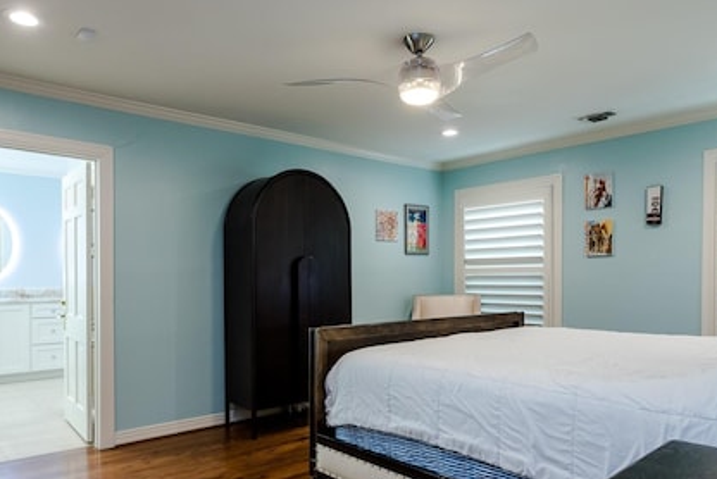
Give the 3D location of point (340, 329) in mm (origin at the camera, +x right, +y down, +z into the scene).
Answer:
(-98, 473, 2745)

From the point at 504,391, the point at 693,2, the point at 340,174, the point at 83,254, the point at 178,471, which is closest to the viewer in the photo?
the point at 504,391

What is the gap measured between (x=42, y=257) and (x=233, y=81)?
4434 mm

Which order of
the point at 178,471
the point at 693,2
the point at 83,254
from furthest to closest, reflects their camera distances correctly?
1. the point at 83,254
2. the point at 178,471
3. the point at 693,2

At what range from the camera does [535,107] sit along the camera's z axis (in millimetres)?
4082

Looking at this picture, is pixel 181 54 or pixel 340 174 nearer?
pixel 181 54

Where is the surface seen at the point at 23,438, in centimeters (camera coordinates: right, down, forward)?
(-249, 148, 376)

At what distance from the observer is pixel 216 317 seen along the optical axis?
4.16 metres

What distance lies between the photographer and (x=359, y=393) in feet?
8.04

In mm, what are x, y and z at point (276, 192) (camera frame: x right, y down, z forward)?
(-627, -353, 4043)

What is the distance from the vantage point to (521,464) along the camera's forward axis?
183cm

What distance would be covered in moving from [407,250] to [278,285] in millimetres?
2046

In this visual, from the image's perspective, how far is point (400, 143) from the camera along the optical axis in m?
5.13

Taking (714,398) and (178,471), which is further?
(178,471)

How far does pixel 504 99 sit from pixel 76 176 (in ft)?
10.5

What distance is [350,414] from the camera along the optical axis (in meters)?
2.47

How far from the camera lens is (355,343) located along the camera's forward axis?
2817 millimetres

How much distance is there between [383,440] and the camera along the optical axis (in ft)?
7.66

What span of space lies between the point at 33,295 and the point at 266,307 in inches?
149

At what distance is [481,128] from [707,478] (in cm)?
376

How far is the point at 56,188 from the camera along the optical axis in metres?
6.53

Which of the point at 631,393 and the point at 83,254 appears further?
the point at 83,254

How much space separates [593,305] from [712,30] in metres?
2.53
